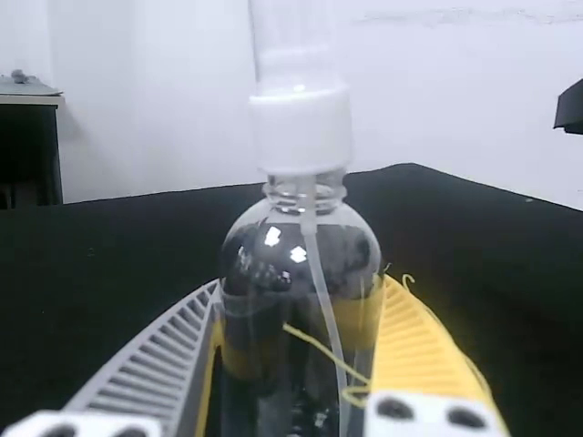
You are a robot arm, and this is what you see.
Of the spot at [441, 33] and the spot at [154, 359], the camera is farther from the spot at [441, 33].
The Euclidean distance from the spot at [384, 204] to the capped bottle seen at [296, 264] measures 37.4 centimeters.
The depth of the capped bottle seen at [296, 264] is 9.8 centimeters.
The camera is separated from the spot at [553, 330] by 25.9 centimeters.
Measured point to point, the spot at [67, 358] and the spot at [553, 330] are 27.6 centimeters apart.
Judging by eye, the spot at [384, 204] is 45.5 centimeters from the camera.
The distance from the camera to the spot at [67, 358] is 19.1 centimeters.
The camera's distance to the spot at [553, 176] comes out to 57.7 centimeters.
